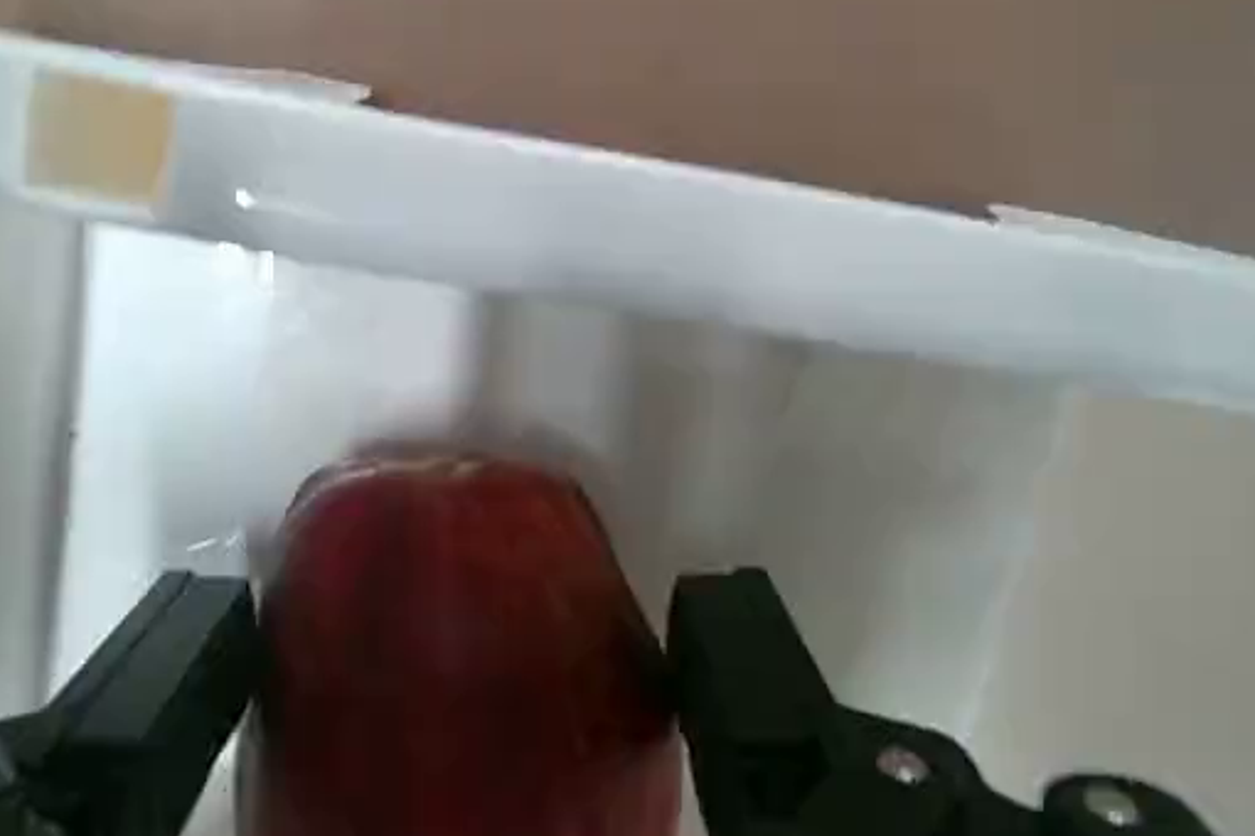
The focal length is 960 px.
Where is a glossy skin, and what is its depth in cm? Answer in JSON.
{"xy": [463, 716], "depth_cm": 11.6}
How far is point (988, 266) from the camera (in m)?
0.07
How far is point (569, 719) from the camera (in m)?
0.12
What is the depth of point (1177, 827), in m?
0.08
